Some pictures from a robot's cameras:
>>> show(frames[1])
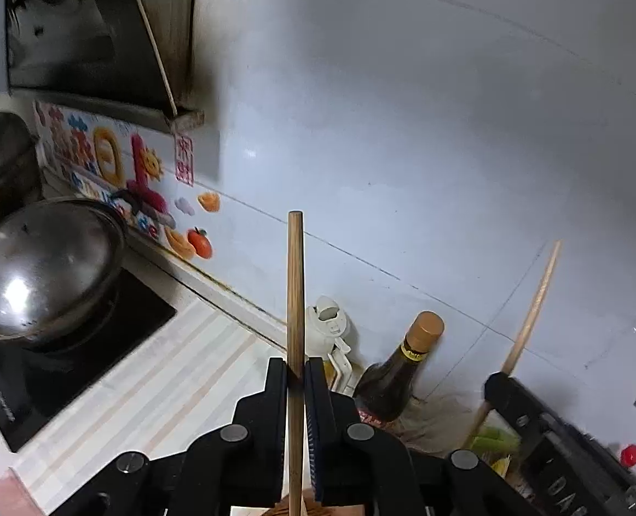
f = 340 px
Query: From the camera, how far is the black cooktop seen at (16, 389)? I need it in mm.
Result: 345
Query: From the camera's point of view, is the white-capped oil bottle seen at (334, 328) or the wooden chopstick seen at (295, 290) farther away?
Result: white-capped oil bottle
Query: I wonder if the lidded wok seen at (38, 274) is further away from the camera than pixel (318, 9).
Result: yep
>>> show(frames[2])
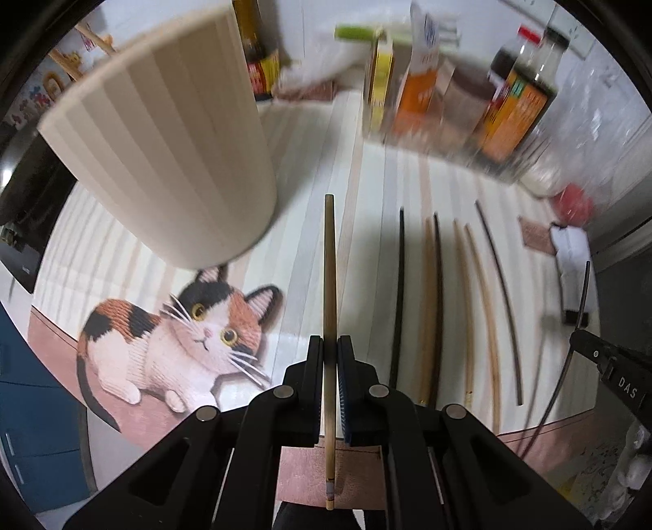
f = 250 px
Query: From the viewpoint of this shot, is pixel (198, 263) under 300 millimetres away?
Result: yep
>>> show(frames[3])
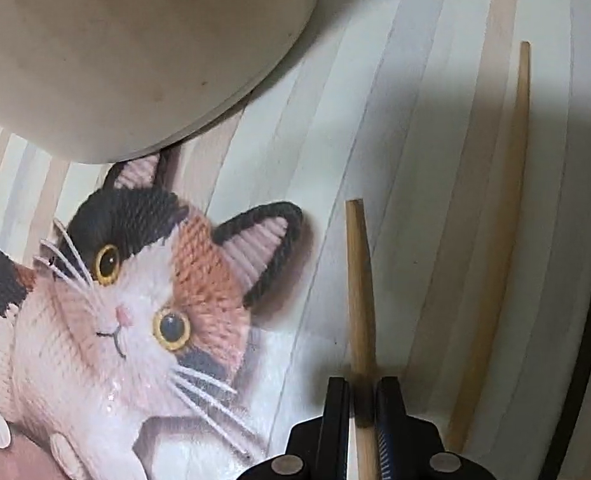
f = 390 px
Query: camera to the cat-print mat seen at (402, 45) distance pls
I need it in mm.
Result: 136
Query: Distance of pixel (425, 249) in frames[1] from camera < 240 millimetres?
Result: nope
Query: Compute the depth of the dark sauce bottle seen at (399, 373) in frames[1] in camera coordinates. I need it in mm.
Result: 365
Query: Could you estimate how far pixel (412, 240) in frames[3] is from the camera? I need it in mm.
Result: 124
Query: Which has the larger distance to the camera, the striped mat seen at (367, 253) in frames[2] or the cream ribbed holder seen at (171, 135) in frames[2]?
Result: striped mat
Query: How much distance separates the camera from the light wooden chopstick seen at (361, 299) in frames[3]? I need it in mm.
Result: 122
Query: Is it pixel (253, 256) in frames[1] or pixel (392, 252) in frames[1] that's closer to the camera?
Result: pixel (392, 252) in frames[1]
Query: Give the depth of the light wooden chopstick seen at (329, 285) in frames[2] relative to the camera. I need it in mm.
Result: 133
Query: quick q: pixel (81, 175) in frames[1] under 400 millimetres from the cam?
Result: nope
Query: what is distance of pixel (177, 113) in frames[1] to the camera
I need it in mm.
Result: 321
